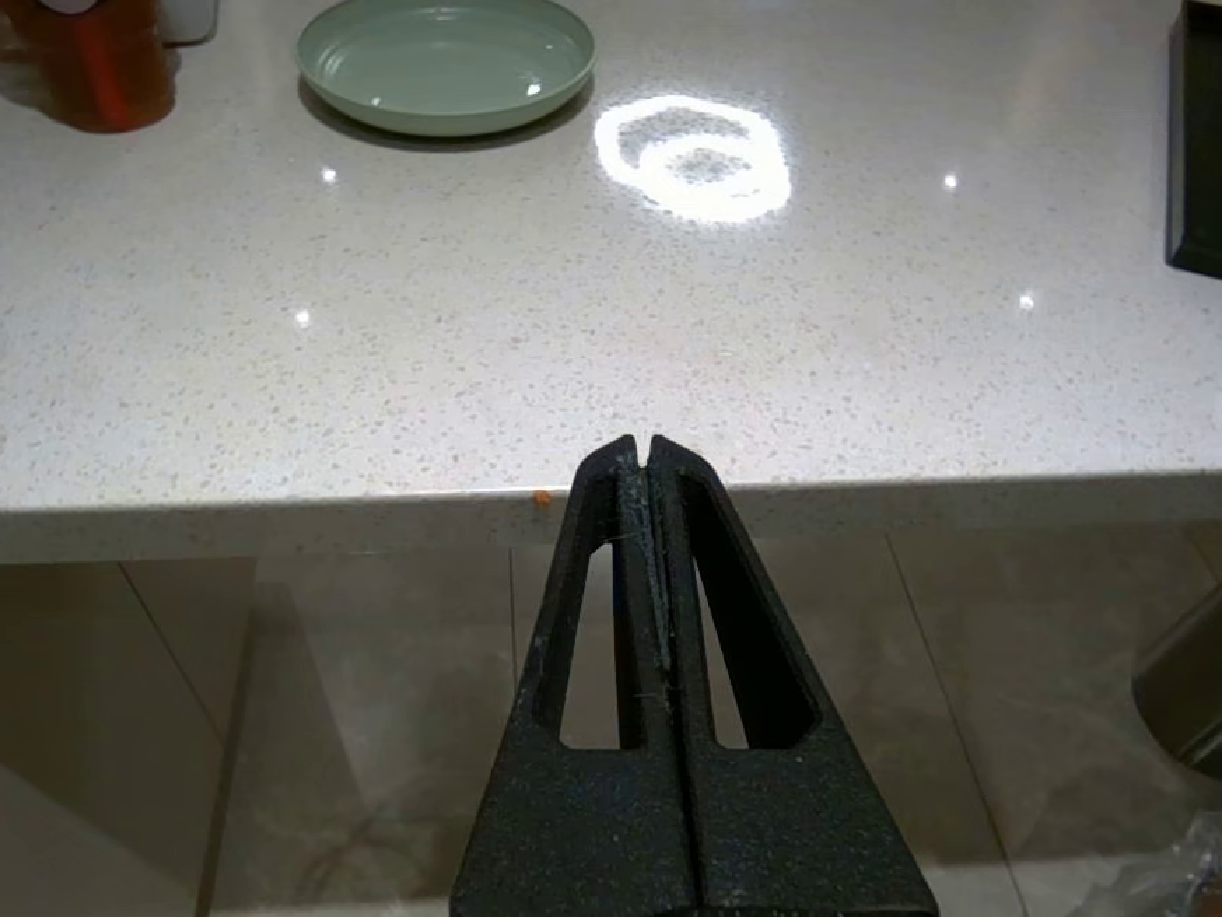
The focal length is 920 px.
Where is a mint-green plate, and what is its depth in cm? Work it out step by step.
Position in the image: (436, 67)
Edge pixels: (300, 68), (591, 68)
Span in the image = 591 - 300 = 291 px
Actual span ≈ 18.9 cm
Depth = focal length · actual span / span in the image = 920 · 18.9 / 291 = 59.8 cm
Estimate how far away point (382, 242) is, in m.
0.505
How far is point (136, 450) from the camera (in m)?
0.403
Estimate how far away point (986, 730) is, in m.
1.283
